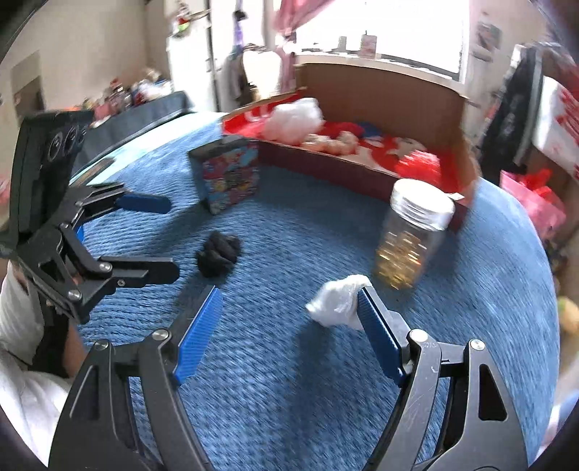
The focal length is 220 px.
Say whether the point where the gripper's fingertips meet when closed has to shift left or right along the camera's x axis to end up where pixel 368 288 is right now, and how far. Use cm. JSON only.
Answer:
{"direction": "right", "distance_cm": 4.0}

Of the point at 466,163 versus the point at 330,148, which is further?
the point at 330,148

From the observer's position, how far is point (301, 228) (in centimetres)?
21.8

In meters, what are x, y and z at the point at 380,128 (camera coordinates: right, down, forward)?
(0.199, -0.221, 0.414)

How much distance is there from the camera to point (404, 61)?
4.055 ft

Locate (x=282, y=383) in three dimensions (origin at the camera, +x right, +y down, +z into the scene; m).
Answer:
(-0.003, 0.097, 0.118)

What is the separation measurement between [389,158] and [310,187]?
167mm

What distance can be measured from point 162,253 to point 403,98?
47.7 centimetres

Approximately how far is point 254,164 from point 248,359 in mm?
197

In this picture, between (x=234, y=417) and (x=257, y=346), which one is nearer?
(x=234, y=417)

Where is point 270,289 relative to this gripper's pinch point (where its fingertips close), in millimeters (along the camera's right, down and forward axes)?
(-15, 9, 42)

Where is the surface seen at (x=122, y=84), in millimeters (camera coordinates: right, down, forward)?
(-1387, -1229, 1166)

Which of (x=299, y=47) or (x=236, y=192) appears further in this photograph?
(x=299, y=47)

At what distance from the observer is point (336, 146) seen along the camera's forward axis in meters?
0.306

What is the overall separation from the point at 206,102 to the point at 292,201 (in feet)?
6.045

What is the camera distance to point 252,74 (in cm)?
153.9

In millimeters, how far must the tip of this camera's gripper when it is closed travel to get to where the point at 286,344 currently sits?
41

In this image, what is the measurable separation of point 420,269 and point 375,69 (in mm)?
402

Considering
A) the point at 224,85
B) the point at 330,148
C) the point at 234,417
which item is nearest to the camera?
the point at 234,417

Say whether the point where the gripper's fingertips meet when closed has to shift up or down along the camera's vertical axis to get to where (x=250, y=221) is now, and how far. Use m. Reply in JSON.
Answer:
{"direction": "up", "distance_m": 0.047}

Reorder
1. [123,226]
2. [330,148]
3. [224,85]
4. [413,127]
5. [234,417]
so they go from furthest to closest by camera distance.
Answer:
[224,85], [413,127], [330,148], [123,226], [234,417]

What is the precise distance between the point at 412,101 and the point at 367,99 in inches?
3.78

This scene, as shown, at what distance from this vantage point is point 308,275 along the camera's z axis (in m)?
0.180

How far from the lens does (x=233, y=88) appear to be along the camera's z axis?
1650mm

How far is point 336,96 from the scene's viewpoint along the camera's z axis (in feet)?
1.382

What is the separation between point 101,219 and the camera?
23.9 cm

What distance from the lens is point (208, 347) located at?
0.134 meters
